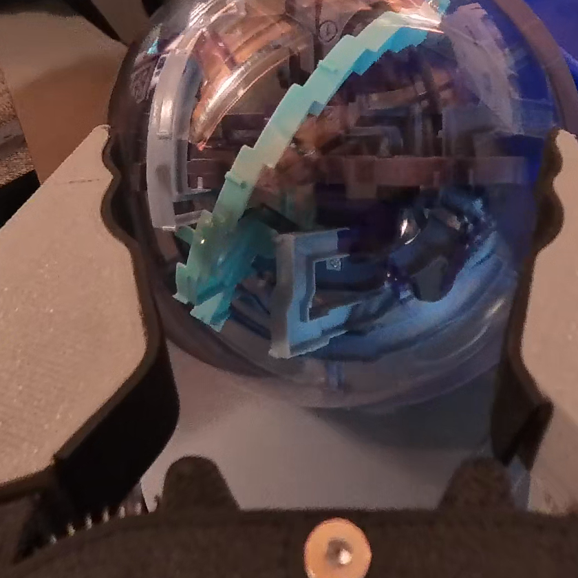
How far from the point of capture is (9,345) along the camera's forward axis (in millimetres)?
80

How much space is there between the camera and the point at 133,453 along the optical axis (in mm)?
77

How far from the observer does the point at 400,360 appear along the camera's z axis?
0.147m

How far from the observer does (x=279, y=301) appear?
0.141 m

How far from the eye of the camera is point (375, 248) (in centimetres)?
13.8

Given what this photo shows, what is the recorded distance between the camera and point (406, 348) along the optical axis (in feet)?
0.477

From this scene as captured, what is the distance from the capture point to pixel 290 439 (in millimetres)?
247
